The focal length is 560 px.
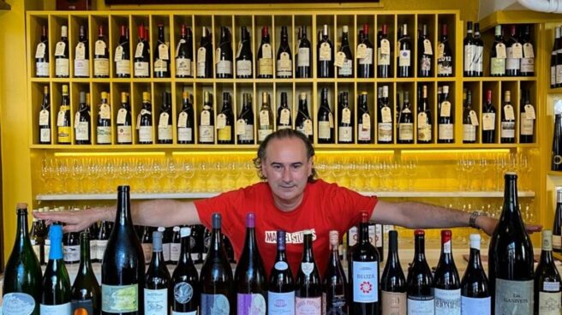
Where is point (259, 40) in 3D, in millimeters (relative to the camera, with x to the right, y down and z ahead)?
(-111, -594, 2826)

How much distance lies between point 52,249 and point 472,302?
0.81 metres

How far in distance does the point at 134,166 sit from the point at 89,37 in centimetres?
65

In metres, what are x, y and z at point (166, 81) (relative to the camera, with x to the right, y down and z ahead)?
(-0.54, -0.36, 2.61)

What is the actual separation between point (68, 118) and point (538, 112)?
223 cm

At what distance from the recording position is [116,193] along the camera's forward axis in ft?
8.64

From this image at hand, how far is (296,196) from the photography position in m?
1.57

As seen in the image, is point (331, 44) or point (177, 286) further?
point (331, 44)

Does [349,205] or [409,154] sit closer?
[349,205]

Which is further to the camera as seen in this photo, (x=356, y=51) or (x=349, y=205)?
(x=356, y=51)

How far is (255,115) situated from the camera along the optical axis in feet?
8.71

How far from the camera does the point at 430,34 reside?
2697 millimetres

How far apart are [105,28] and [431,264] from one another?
1.93 m

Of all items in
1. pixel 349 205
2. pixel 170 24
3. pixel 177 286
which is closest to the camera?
pixel 177 286

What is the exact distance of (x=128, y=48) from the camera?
2662mm

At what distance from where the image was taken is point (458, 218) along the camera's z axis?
1.37m

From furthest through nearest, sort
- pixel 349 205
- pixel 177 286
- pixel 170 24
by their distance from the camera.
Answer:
pixel 170 24
pixel 349 205
pixel 177 286

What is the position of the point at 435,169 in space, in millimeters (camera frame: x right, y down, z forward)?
(799, 60, 2873)

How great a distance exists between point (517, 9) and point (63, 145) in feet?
7.16

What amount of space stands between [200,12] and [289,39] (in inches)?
19.0

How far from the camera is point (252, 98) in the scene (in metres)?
2.78

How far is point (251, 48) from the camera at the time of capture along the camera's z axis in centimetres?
274

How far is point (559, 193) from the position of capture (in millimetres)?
2451
